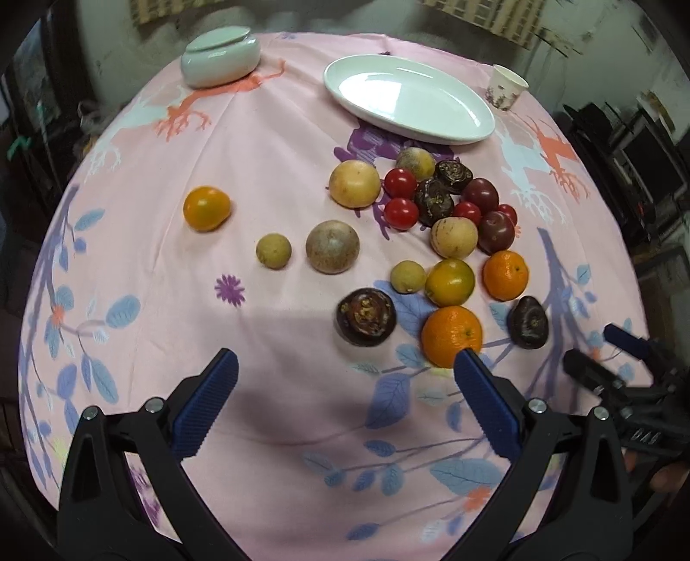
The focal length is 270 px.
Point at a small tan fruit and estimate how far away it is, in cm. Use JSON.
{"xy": [408, 276], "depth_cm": 19.4}
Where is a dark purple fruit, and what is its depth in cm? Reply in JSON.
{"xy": [365, 316], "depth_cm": 17.8}
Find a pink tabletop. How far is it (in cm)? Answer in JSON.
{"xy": [276, 389], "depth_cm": 16.8}
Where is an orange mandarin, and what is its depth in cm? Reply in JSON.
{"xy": [452, 335], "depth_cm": 16.4}
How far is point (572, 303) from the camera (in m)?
0.23
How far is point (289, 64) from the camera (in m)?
0.33
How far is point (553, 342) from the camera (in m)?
0.20
